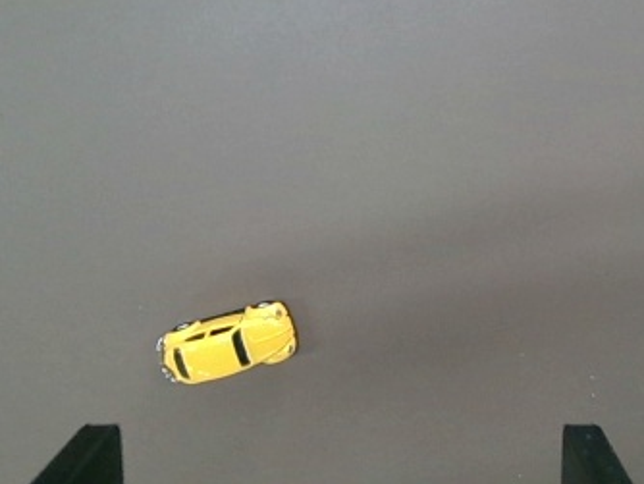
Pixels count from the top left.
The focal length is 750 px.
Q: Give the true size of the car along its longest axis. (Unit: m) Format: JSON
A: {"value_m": 0.109}
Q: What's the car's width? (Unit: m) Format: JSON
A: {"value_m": 0.047}
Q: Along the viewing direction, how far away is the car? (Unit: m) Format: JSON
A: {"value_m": 0.581}
